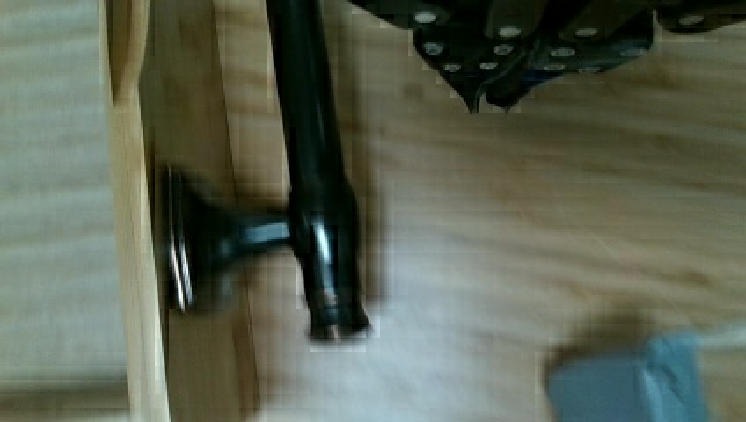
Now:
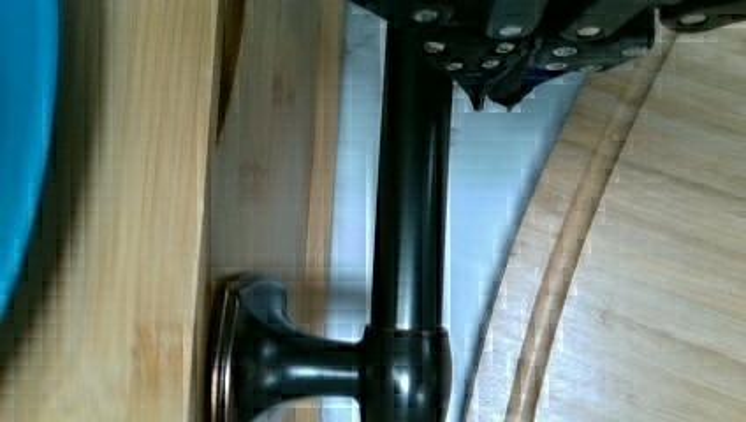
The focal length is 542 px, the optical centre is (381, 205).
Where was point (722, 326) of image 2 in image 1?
[96, 238]
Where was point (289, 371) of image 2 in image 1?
moved
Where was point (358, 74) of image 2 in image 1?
out of view
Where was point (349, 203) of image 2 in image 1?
out of view
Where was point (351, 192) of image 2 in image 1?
out of view
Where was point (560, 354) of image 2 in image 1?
out of view
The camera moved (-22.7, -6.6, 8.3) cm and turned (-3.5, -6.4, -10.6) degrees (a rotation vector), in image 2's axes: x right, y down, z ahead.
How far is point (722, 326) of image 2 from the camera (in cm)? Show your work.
Same point in image 1: (96, 238)
Lens distortion: small
With the camera's turn undone = (96, 238) rotated by (3.5, 6.4, 10.6) degrees = (171, 159)
Shift in x = 171 - 722 = -551 px
Pixels from centre = 171 - 381 = -210 px
Depth = (focal length * move right - pixels from centre * move ahead) / shift = (542 * (-22.7) - (-210) * 8.3) / (-551) = (-12303.4 - (-1743)) / (-551) = -10560.4 / (-551) = 19.2 cm
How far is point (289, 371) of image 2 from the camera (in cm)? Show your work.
Same point in image 1: it moved, so can't triangulate
Depth by eye: about 11.4 cm
